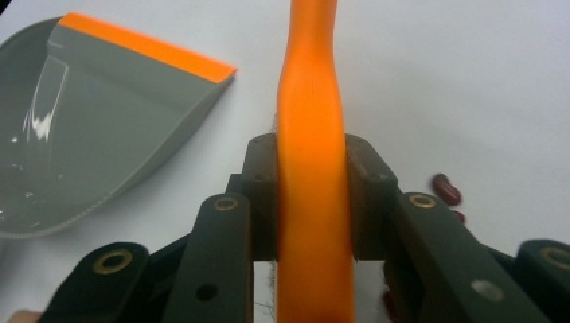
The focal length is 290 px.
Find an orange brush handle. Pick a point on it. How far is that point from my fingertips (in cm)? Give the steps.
Where the fingertips would meet: at (307, 178), depth: about 11.2 cm
Orange brush handle: at (315, 287), depth: about 8.0 cm
Forward = object depth - fingertip depth = 8.0 - 11.2 = -3.2 cm
Right of the fingertips: about 0.0 cm
Down from the fingertips: about 2.8 cm
Straight-line distance = sqrt(forward^2 + right^2 + down^2) = sqrt((-3.2)^2 + 0.0^2 + 2.8^2) = 4.3 cm
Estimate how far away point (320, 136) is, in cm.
8.5
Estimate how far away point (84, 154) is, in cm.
20.0
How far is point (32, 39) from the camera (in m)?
0.228
